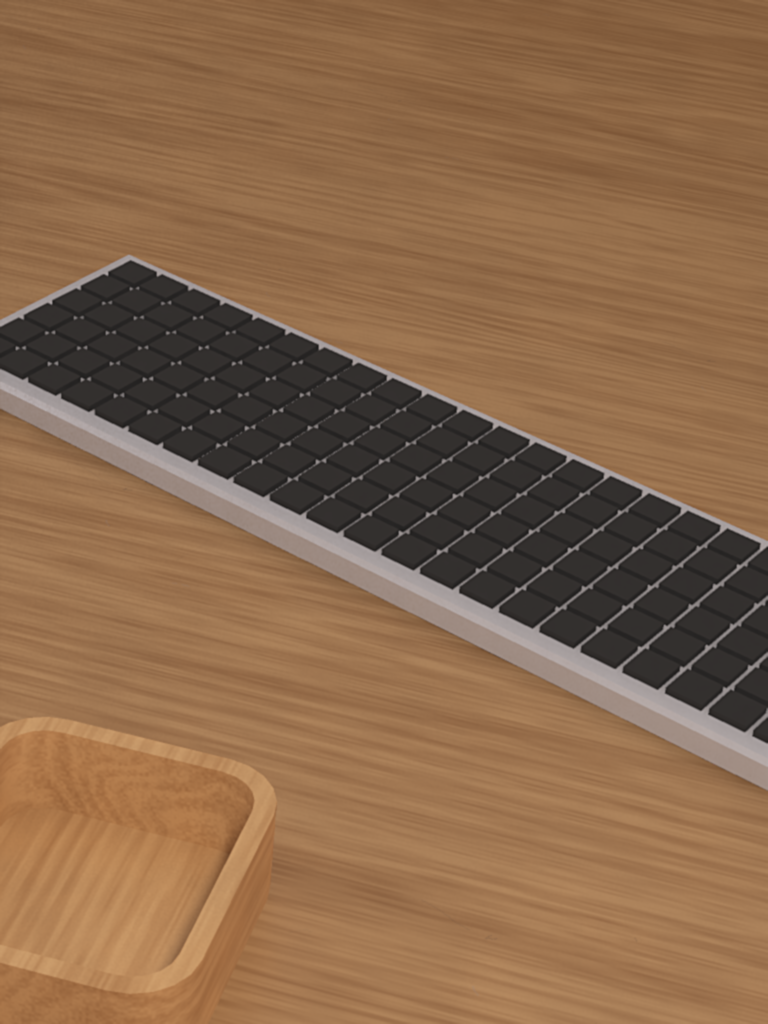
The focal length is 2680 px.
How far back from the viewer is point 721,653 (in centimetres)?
102.7

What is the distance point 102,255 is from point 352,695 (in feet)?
1.17

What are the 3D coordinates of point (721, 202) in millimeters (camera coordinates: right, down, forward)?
(175, -160, 1390)

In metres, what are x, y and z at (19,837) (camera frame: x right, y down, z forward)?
(-0.126, 0.112, 0.925)

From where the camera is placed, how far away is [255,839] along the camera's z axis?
88.2 centimetres

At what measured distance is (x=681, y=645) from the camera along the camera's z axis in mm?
1029

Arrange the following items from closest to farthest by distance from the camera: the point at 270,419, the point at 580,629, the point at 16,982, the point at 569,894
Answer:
the point at 16,982 < the point at 569,894 < the point at 580,629 < the point at 270,419

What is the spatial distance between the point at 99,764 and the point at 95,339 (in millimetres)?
314

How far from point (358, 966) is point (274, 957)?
1.10 inches

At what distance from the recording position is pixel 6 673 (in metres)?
1.01

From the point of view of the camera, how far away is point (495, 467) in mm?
1129

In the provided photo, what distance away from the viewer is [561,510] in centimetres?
110.7

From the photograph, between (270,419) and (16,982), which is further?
(270,419)

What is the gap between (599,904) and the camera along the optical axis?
926 millimetres

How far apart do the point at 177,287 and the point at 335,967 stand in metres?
0.43

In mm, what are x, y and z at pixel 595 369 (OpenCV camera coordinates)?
(97, -66, 1234)

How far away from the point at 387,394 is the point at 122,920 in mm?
342

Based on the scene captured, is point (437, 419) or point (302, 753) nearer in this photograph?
point (302, 753)

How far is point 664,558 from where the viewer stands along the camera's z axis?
1081 millimetres

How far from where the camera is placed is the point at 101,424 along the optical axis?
3.715ft

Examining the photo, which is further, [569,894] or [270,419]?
[270,419]

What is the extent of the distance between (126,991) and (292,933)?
96 millimetres

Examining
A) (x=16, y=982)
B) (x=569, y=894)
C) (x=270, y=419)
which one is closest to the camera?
(x=16, y=982)
